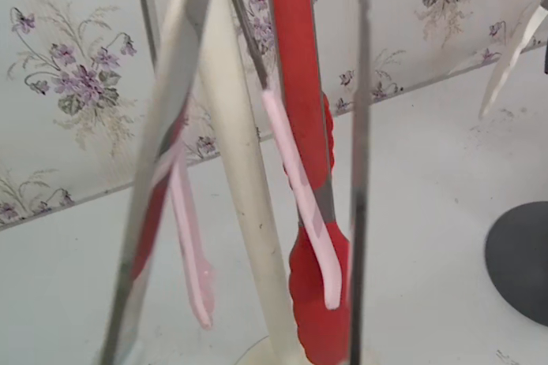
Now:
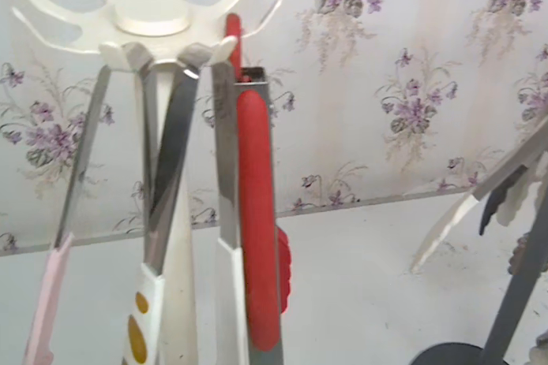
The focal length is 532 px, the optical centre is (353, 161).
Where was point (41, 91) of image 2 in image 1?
[56, 32]
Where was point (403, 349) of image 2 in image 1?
[478, 220]
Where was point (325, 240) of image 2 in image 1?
[376, 132]
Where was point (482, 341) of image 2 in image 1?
out of view
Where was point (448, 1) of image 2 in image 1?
out of view
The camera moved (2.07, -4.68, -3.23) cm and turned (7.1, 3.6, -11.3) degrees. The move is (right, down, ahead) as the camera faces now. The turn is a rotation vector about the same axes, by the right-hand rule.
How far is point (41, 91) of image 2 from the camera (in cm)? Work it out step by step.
Same point in image 1: (56, 32)
Lens distortion: small, but non-square pixels can throw off triangulation
Depth ≈ 55.3 cm
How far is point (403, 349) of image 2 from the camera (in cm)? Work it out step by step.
Same point in image 1: (478, 220)
Lens distortion: small, but non-square pixels can throw off triangulation
Depth ≈ 57.5 cm
